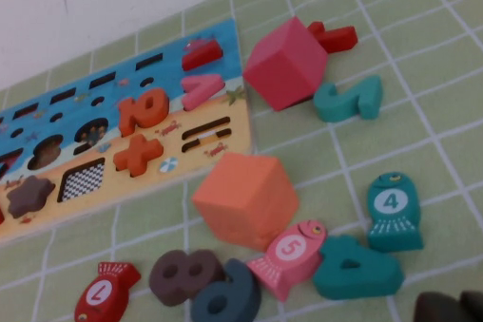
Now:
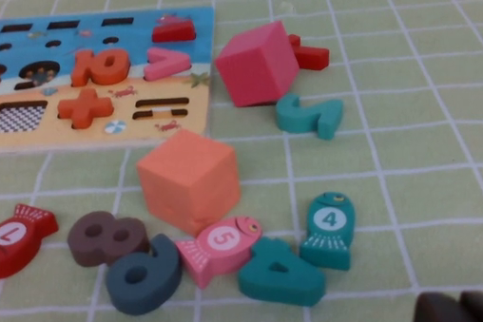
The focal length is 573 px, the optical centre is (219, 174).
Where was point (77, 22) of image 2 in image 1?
[114, 73]
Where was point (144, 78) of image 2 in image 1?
[184, 109]
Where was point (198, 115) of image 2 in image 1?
[241, 131]
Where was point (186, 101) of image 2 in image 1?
[228, 120]
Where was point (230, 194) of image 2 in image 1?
[288, 201]
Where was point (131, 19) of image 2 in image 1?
[161, 55]
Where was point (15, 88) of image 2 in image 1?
[74, 153]
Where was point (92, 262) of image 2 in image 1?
[177, 301]
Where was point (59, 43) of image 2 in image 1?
[102, 98]
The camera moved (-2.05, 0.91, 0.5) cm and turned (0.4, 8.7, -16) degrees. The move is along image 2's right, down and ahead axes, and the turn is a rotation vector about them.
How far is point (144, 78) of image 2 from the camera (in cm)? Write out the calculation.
In image 1: (184, 109)
Lens distortion: small
Without the rotation = (184, 109) rotated by (-0.4, -8.7, 16) degrees = (116, 92)
Parallax in x = 116 − 144 = -28 px
Pixels from centre = 116 − 219 = -103 px
Depth = (focal length × move right − pixels from centre × move ahead) / parallax = (573 × (-2.05) − (-103) × 0.5) / (-28) = (-1174.65 − (-51.5)) / (-28) = -1123.15 / (-28) = 40.1 cm
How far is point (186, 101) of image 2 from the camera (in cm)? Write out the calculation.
In image 1: (228, 120)
Lens distortion: small
Without the rotation = (228, 120) rotated by (-0.4, -8.7, 16) degrees = (156, 116)
Parallax in x = 156 − 186 = -30 px
Pixels from centre = 156 − 219 = -63 px
Depth = (focal length × move right − pixels from centre × move ahead) / parallax = (573 × (-2.05) − (-63) × 0.5) / (-30) = (-1174.65 − (-31.5)) / (-30) = -1143.15 / (-30) = 38.1 cm
